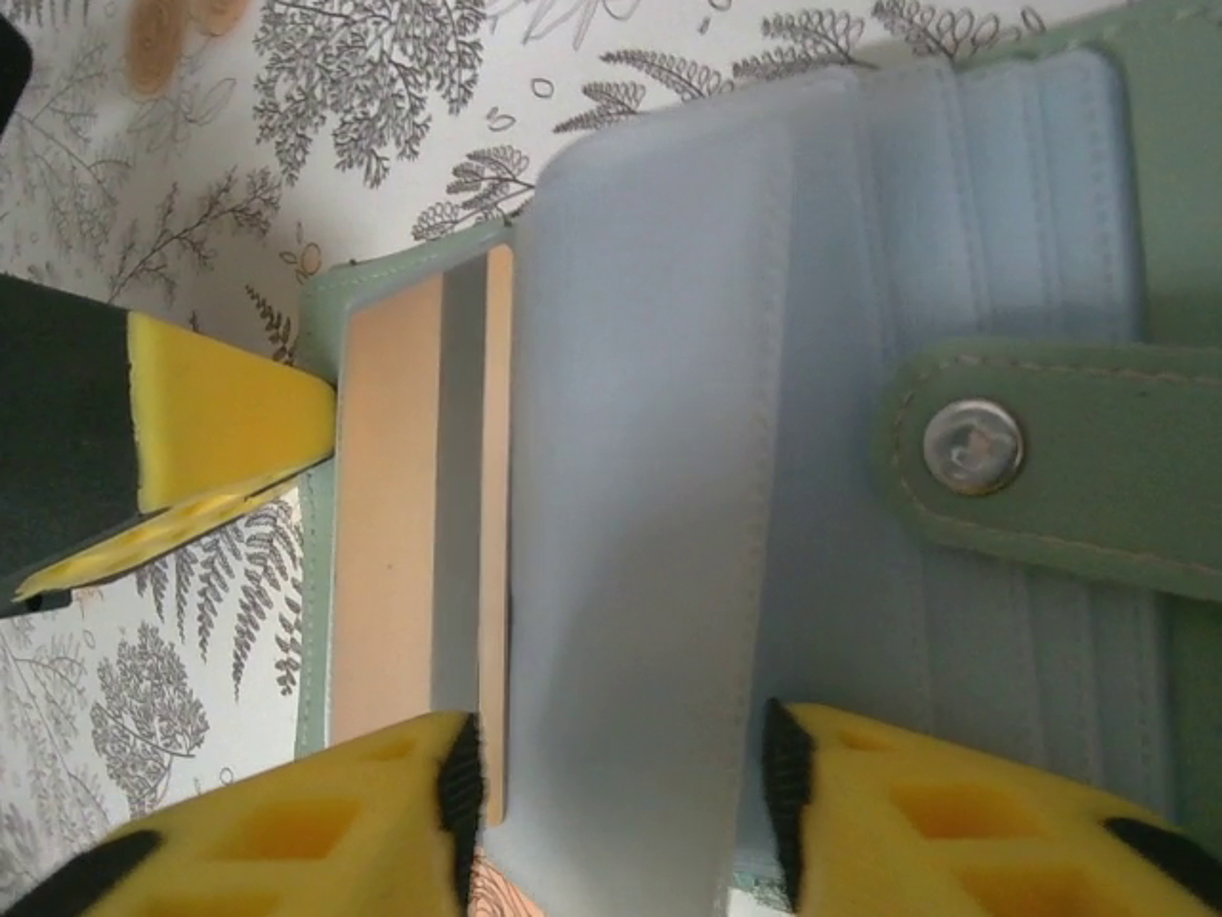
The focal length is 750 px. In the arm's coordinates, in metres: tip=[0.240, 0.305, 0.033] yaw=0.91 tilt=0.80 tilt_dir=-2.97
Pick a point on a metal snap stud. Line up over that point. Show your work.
Metal snap stud: pixel (976, 449)
Going straight down, the gripper lands at: (654, 729)
Error right in the picture ≈ 0.043 m
Error up in the picture ≈ 0.034 m
Picture right, in the arm's axes = (cos(yaw), sin(yaw)) = (cos(0.91), sin(0.91)) = (0.614, 0.790)
Picture up, in the arm's axes = (-sin(yaw), cos(yaw)) = (-0.790, 0.614)
Move = error right * picture right + error up * picture up = 0.043 * (0.614, 0.790) + 0.034 * (-0.790, 0.614) = (0.000, 0.055) m
Goal = tip + move = (0.240, 0.305) + (0.000, 0.055) = (0.240, 0.360) m
Length of the move = sqrt(0.000^2 + 0.055^2) = 0.055 m
Already lined up (within 0.02 m)? 0.055 >= 0.02, so no
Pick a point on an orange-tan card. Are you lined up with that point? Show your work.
Orange-tan card: pixel (388, 516)
Going straight down, the gripper lands at: (654, 729)
Error right in the picture ≈ -0.054 m
Error up in the picture ≈ 0.029 m
Picture right, in the arm's axes = (cos(yaw), sin(yaw)) = (cos(0.91), sin(0.91)) = (0.614, 0.790)
Picture up, in the arm's axes = (-sin(yaw), cos(yaw)) = (-0.790, 0.614)
Move = error right * picture right + error up * picture up = -0.054 * (0.614, 0.790) + 0.029 * (-0.790, 0.614) = (-0.056, -0.025) m
Goal = tip + move = (0.240, 0.305) + (-0.056, -0.025) = (0.184, 0.280) m
Length of the move = sqrt((-0.056)^2 + (-0.025)^2) = 0.061 m
Lined up (within 0.02 m)? 0.061 >= 0.02, so no
